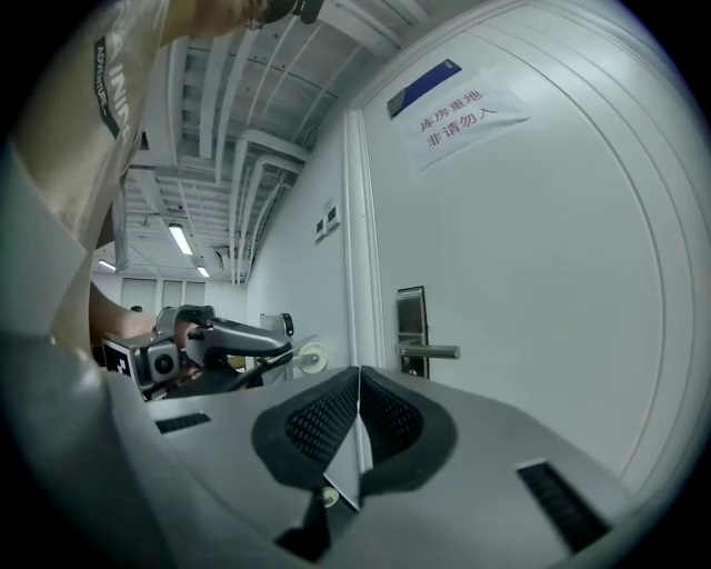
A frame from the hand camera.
In this image, the depth of the spot at pixel (376, 182) is roughly 49 centimetres.
Between the spot at pixel (221, 292) and the spot at pixel (234, 217), the one lying at greater depth is the spot at pixel (221, 292).
From where the picture was taken, the spot at pixel (283, 198) is about 154 centimetres away.
The estimated depth of the spot at pixel (483, 267) from the camera is 26 centimetres.
In the comparison between the spot at pixel (281, 148) and the spot at pixel (221, 291), the closer to the camera is the spot at pixel (281, 148).
The 3D distance between the spot at pixel (281, 148) and the spot at pixel (283, 198) comes to 65 centimetres.
A straight line from the spot at pixel (483, 267) to the spot at pixel (376, 182) would be 41 centimetres long.
